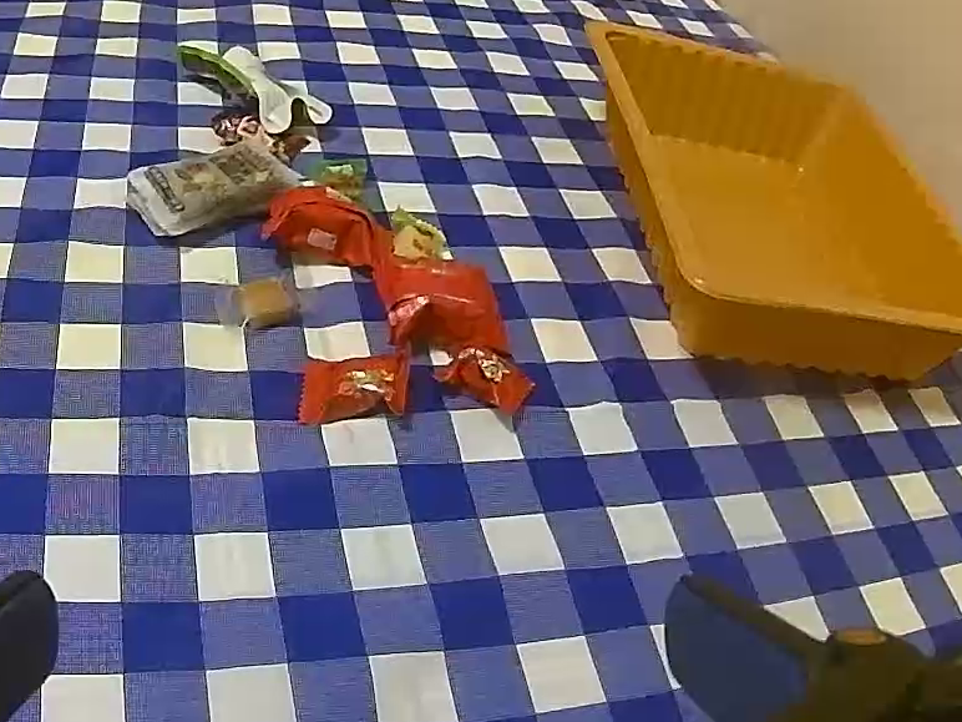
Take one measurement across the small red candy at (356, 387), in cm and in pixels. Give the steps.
Real size ≈ 4.4 cm
Edge pixels: (302, 393), (408, 382)
Size in the image = √((408 − 302)² + (393 − 382)²) = 107 px
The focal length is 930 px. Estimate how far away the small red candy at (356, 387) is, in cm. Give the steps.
Depth = focal length × real size ÷ size in the image = 930 × 4.4 ÷ 107 = 38.2 cm
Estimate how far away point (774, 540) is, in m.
0.36
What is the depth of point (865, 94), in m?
0.65
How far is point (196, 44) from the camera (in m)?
0.59
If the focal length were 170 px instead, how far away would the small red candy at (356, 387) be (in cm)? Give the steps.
Depth = focal length × real size ÷ size in the image = 170 × 4.4 ÷ 107 = 7.0 cm
